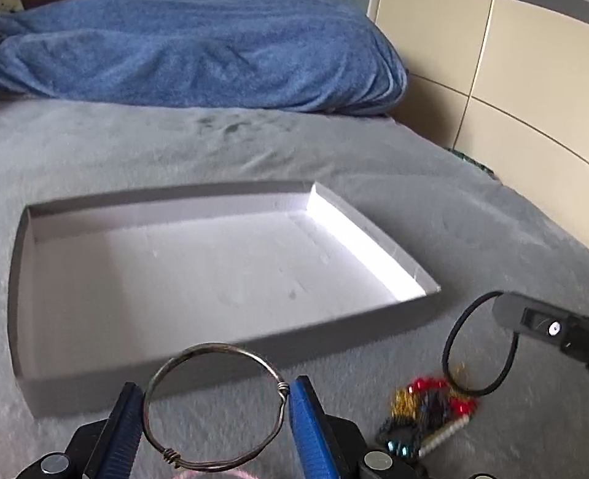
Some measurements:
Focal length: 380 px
1. Along the viewing direction, how far away is the spot at x=348, y=106? Answer in cm.
About 105.3 cm.
2. Does the spot at x=526, y=446 sit beyond the 40 cm mark from the camera? True or false?
False.
3. Determine the additional camera distance of the spot at x=222, y=56 over the spot at x=92, y=128. Answer in cm.
About 36.3 cm.
4. Which is closer: the spot at x=102, y=273, the spot at x=32, y=324?
The spot at x=32, y=324.
